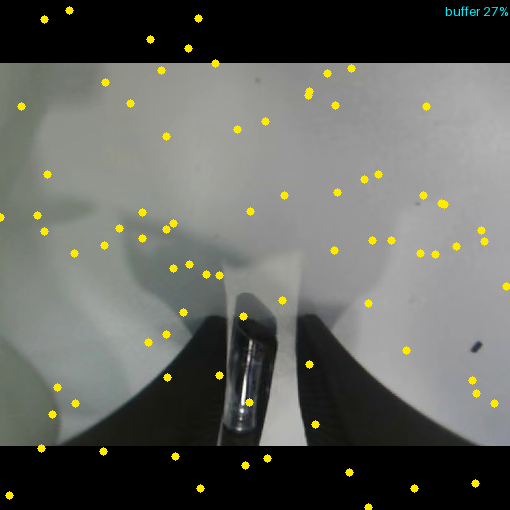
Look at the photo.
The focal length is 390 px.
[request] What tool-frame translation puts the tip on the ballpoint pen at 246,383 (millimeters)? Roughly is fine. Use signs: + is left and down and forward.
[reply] [5, 4, -13]
